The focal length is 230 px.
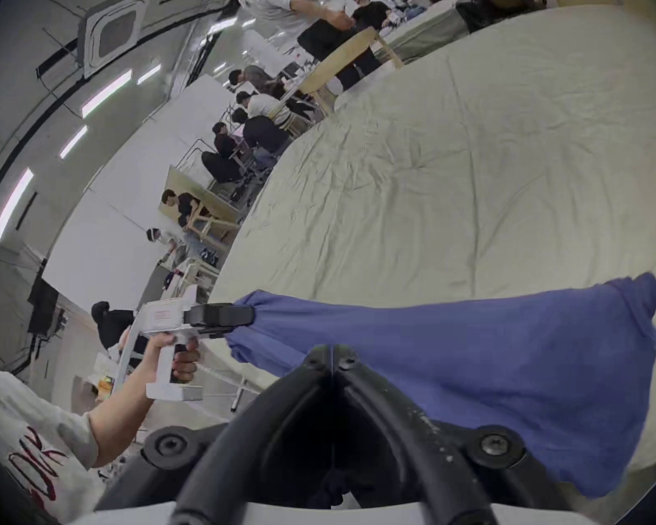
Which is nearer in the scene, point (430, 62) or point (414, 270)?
point (414, 270)

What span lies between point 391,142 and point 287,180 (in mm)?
552

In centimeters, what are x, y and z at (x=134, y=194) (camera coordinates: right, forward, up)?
(-485.8, 440.9, 159.6)

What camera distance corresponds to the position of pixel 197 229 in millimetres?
3764

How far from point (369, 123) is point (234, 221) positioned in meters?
4.253

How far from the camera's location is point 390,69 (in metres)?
1.004

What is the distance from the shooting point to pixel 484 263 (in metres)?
0.241

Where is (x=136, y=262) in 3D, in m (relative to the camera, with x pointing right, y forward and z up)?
(-4.707, 4.540, -0.087)

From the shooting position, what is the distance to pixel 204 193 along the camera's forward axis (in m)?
3.901

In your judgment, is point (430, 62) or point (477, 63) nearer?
point (477, 63)

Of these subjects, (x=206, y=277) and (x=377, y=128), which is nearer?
(x=377, y=128)

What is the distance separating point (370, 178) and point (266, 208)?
1.962 ft

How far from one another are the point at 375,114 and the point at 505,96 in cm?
44.5

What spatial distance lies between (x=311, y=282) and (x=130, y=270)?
20.463 feet

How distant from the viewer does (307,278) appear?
495mm

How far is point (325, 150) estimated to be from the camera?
813 mm

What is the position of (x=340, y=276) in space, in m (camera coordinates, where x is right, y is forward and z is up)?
(0.022, 0.424, -0.026)

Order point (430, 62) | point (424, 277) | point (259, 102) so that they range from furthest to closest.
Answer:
point (259, 102)
point (430, 62)
point (424, 277)

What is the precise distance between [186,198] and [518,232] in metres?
4.505

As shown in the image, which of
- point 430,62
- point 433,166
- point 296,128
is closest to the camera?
point 433,166

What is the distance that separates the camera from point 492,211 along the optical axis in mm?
258

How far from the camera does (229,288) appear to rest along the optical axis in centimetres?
84.0

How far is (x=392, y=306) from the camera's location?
0.314 meters
